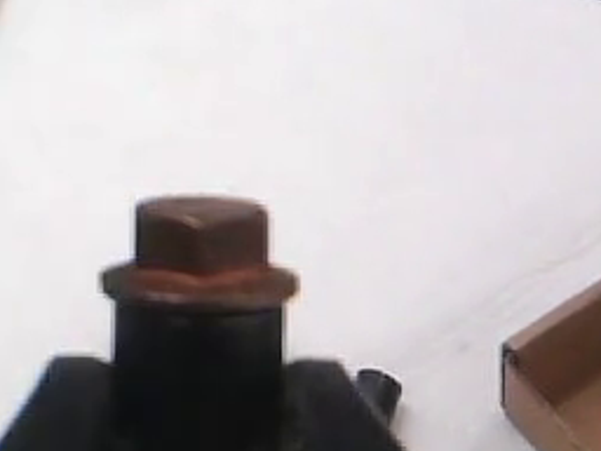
**nearer the camera? the bolt near (203, 250) or pixel (280, 207)**
bolt near (203, 250)

**nearer the camera? pixel (120, 43) or pixel (423, 379)**
pixel (423, 379)

**nearer the camera? pixel (62, 290) or pixel (404, 31)**
pixel (62, 290)

**How far back from the lens is pixel (463, 149) in mm? Number only.**
521

**distance from pixel (62, 290) to the bolt near (203, 250) in mm? Number only.**
391

**Pixel (285, 10) is how far from the camera in mm? Number only.**
598

**Let me check the distance from pixel (463, 149) to pixel (280, 207). In mm, please. Number only.**
87

